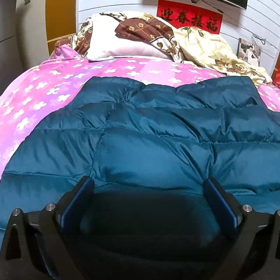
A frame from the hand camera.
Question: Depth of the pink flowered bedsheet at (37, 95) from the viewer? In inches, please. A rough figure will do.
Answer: It's roughly 13 in from the lens.

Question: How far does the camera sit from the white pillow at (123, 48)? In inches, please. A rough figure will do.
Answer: 21 in.

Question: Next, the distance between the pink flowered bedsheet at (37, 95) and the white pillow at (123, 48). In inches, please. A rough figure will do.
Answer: I'd say 16 in.

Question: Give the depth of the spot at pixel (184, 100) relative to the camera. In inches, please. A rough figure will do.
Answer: Roughly 6 in from the viewpoint.

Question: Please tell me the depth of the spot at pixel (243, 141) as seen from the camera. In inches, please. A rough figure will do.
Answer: Close to 4 in.

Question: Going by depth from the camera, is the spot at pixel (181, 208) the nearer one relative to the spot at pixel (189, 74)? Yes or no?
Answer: yes

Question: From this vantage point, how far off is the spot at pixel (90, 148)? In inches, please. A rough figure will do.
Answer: It's about 5 in away.

